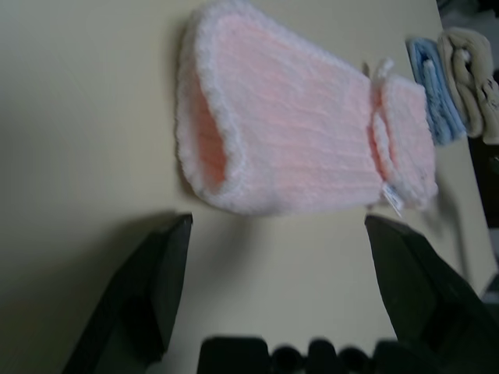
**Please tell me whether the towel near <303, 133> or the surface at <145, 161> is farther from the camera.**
the towel near <303, 133>

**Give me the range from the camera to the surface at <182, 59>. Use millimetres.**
141 millimetres

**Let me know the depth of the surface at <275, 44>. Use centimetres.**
17.9 centimetres

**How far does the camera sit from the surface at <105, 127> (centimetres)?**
11.8 centimetres

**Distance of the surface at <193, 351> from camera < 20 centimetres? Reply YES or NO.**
YES

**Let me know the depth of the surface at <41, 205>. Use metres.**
0.099 metres

